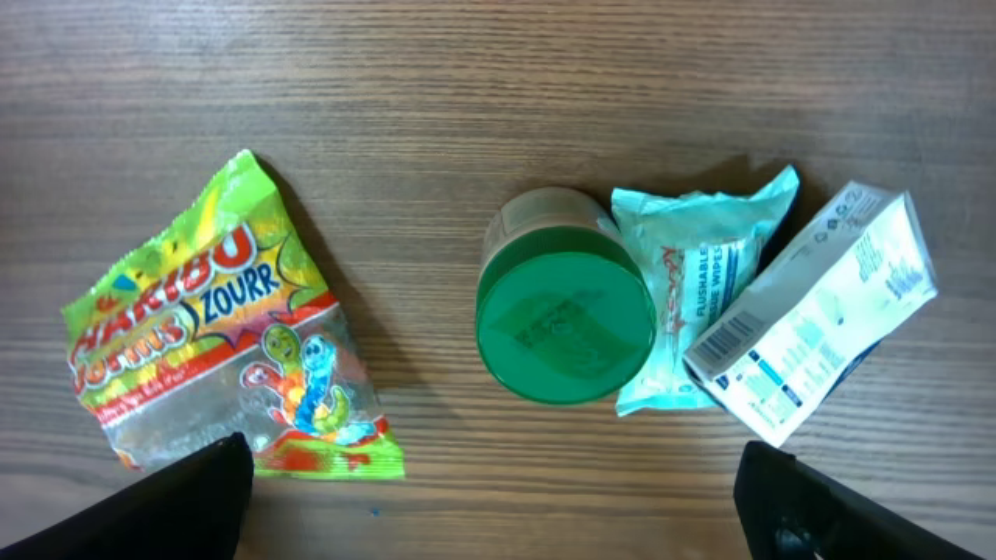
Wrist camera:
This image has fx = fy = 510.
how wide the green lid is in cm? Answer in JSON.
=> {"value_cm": 6.5}
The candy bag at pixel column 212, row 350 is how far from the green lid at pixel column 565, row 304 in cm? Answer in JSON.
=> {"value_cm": 16.5}
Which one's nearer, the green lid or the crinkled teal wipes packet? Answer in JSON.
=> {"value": "green lid"}
